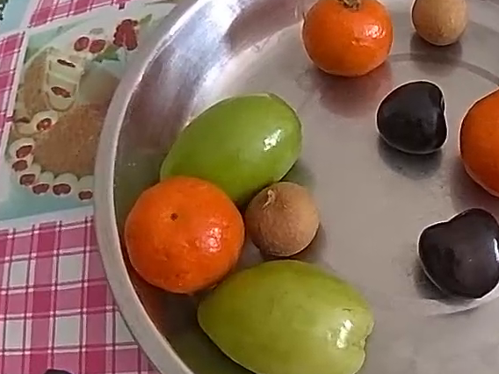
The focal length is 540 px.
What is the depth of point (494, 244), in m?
0.17
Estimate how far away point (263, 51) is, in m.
0.23
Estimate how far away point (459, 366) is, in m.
0.17
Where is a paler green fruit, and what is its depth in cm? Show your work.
Pixel: (284, 320)
Endpoints: (211, 292), (365, 348)
Span in pixels = √((365 − 211)² + (348 − 292)²) = 164 px
Physical span ≈ 5.0 cm
Depth = focal length × physical span / span in pixels = 540 × 5.0 / 164 = 16.5 cm
